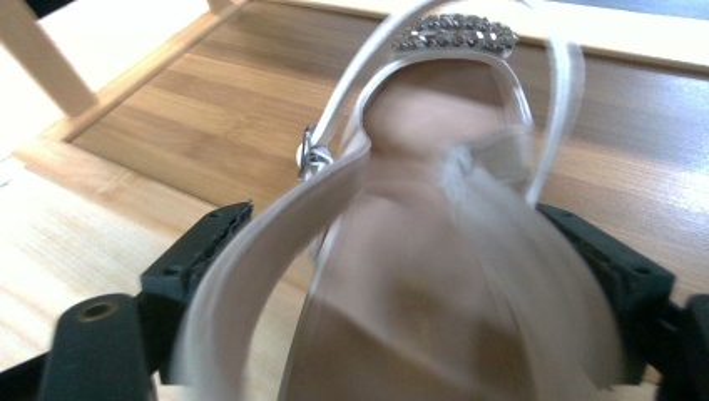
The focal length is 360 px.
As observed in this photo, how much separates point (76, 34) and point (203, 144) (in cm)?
21.7

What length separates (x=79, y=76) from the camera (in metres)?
0.21

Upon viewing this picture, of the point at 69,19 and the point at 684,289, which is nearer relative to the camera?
the point at 684,289

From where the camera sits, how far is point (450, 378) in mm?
105

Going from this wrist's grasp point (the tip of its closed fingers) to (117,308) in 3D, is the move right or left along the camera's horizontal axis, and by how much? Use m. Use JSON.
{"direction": "left", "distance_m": 0.049}

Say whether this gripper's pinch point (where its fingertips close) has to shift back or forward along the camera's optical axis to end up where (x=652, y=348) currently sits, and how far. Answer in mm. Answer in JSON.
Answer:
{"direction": "back", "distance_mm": 49}

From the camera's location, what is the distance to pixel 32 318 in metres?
0.15

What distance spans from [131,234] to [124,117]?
0.294 ft

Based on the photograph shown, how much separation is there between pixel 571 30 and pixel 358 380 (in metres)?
0.26

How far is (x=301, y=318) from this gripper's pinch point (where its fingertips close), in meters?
0.05

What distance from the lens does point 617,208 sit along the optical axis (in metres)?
0.16

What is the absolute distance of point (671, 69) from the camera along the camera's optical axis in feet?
0.70

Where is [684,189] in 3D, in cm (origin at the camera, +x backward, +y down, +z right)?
(-16.2, -0.5, 14.8)

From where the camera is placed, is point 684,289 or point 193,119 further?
point 193,119

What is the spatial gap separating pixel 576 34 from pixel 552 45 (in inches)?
0.80

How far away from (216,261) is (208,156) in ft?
0.46

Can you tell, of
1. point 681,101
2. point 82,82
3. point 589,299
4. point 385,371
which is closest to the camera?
point 589,299

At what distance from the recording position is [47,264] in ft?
0.56

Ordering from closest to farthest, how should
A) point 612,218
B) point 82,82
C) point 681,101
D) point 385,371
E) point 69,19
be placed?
point 385,371 → point 612,218 → point 681,101 → point 82,82 → point 69,19

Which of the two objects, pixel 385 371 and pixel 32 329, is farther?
pixel 32 329

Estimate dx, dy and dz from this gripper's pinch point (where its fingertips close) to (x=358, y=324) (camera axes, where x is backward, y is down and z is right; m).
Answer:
(-0.011, 0.036, -0.007)

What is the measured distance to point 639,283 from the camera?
0.208ft

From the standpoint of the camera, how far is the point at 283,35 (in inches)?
10.56

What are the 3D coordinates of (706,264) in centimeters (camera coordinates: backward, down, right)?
(-14.0, 2.5, 13.7)

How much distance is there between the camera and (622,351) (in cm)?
6.5

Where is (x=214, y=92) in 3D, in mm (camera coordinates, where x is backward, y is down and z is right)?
(-232, -69, -89)

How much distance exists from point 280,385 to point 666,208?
6.84 inches
